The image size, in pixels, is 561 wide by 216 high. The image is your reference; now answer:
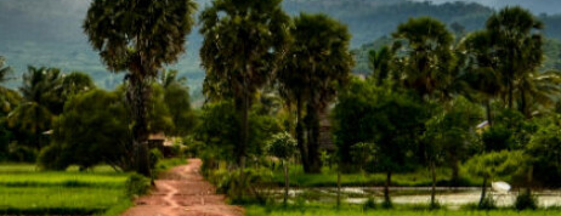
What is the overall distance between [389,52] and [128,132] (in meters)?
24.5

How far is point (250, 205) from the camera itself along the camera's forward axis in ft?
105

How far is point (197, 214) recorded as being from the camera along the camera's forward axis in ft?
93.4

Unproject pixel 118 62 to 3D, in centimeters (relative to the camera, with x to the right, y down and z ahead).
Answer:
(-952, -269, 4821)

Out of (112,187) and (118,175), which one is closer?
(112,187)

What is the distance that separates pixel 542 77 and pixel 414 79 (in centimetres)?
2152

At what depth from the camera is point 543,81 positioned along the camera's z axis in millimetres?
81845

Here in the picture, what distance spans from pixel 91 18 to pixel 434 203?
2416cm

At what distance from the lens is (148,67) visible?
157ft

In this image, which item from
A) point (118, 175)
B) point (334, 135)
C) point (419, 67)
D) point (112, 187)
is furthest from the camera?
point (419, 67)

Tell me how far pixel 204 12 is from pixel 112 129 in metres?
9.60

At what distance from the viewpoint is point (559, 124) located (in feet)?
164

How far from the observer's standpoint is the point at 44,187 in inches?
1498

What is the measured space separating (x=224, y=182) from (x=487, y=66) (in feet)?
131

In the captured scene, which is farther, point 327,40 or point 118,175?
point 327,40

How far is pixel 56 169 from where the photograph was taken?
54.0m

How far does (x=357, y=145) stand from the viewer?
151 ft

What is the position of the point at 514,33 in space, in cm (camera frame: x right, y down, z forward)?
(1833, -599, 7047)

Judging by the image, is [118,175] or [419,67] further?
[419,67]

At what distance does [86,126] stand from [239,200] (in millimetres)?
22001

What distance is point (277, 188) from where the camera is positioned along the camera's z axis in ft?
144

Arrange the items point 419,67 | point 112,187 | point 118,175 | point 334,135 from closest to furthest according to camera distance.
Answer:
point 112,187 < point 118,175 < point 334,135 < point 419,67

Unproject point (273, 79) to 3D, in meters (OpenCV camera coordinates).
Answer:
(-0.51, -1.86, 54.90)
